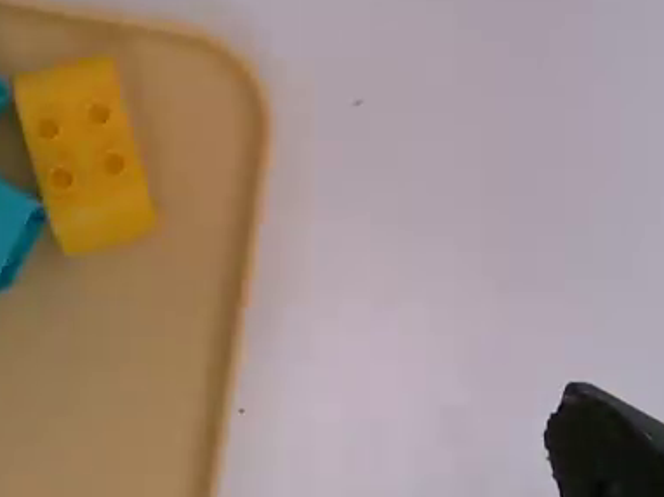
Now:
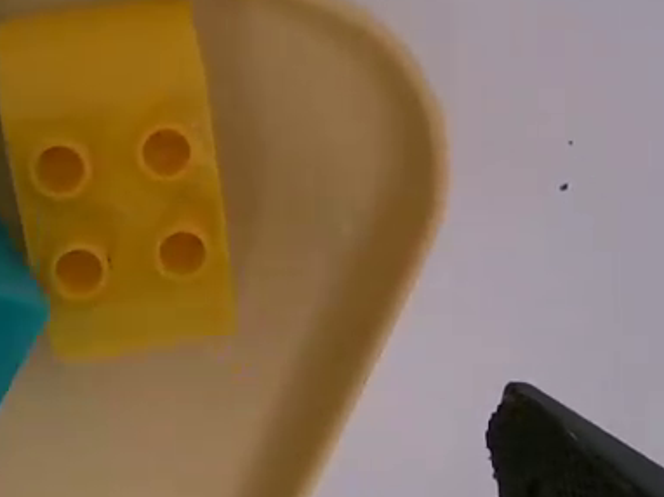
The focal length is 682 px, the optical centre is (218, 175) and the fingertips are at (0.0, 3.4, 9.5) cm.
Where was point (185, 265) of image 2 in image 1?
[114, 169]
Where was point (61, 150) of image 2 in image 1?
[48, 121]
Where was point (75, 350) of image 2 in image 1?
[70, 227]
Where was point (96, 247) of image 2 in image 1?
[68, 167]
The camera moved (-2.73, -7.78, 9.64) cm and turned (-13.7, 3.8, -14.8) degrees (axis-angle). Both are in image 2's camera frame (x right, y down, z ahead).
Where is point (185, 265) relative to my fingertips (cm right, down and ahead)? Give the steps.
Same point in image 1: (114, 169)
Lens distortion: small
With the camera's turn undone = (114, 169) rotated by (13.7, -3.8, 14.8) degrees = (90, -31)
Parallax in y = -31 - 265 = -296 px
Pixels from centre = -31 - 175 = -206 px
Depth = (focal length · move down - pixels from centre · move ahead) / parallax = (682 · (-7.78) - (-206) · 9.64) / (-296) = (-5305.96 - (-1985.84)) / (-296) = -3320.12 / (-296) = 11.2 cm
Right of the camera = (x - centre x) · depth / focal length = (185 - 218) · 11.2 / 682 = -0.5 cm
Down from the camera = (y - centre y) · depth / focal length = (265 - 175) · 11.2 / 682 = 1.5 cm
Offset = (right, down, depth) - fingertips = (-0.5, 1.5, 11.2) - (0.0, 3.4, 9.5) = (-0.5, -1.9, 1.7) cm
Between the fingers? no
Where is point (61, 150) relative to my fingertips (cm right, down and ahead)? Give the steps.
Same point in image 1: (48, 121)
Lens distortion: small
With the camera's turn undone = (48, 121) rotated by (13.7, -3.8, 14.8) degrees = (31, -103)
Parallax in y = -103 - 150 = -253 px
Pixels from centre = -103 - 175 = -278 px
Depth = (focal length · move down - pixels from centre · move ahead) / parallax = (682 · (-7.78) - (-278) · 9.64) / (-253) = (-5305.96 - (-2679.92)) / (-253) = -2626.04 / (-253) = 10.4 cm
Right of the camera = (x - centre x) · depth / focal length = (61 - 218) · 10.4 / 682 = -2.4 cm
Down from the camera = (y - centre y) · depth / focal length = (150 - 175) · 10.4 / 682 = -0.4 cm
Offset = (right, down, depth) - fingertips = (-2.4, -0.4, 10.4) - (0.0, 3.4, 9.5) = (-2.4, -3.8, 0.9) cm
Between the fingers? no
